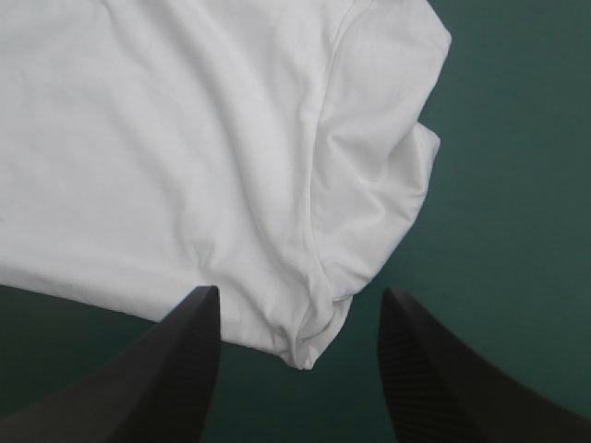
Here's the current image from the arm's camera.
Kindly provide the distance between the spot at pixel x=457, y=35 and the spot at pixel x=556, y=235.
[A] 503 mm
[B] 271 mm
[C] 935 mm
[D] 146 mm
=> [D] 146 mm
Distance from the spot at pixel x=573, y=276 to the spot at pixel x=570, y=305 in mm?
=> 19 mm
Say the depth of the spot at pixel x=305, y=305.
[A] 291 mm
[B] 634 mm
[C] 134 mm
[D] 1381 mm
=> [A] 291 mm
